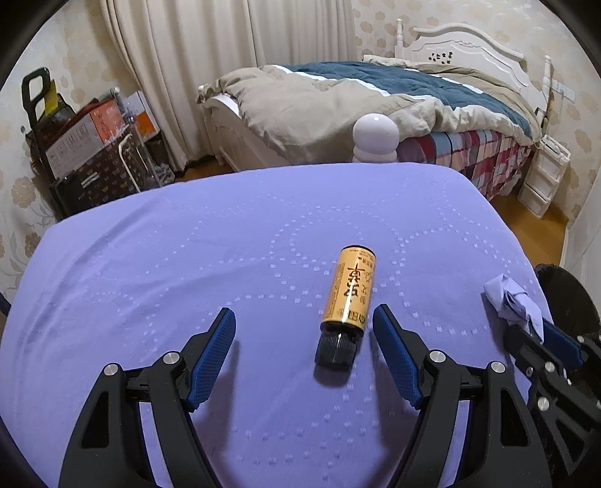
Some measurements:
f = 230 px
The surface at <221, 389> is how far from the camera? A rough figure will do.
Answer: 4 inches.
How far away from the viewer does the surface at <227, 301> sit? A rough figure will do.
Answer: 6 inches.
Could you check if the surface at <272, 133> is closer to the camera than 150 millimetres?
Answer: No.
